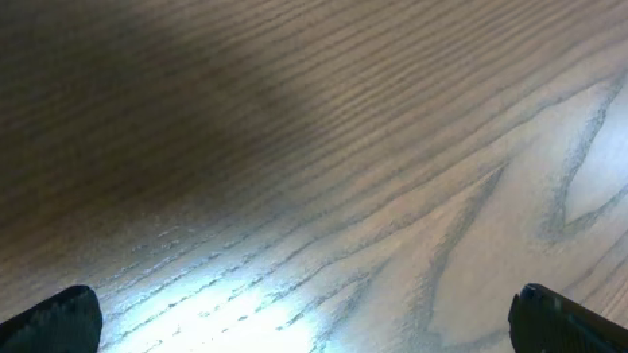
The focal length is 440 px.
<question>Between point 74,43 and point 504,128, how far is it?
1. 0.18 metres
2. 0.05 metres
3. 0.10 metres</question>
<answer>1. 0.18 metres</answer>
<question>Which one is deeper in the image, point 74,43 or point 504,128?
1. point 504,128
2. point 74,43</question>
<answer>1. point 504,128</answer>
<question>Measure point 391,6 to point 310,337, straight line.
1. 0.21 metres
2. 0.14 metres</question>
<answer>2. 0.14 metres</answer>
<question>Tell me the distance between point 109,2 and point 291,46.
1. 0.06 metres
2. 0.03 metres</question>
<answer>1. 0.06 metres</answer>
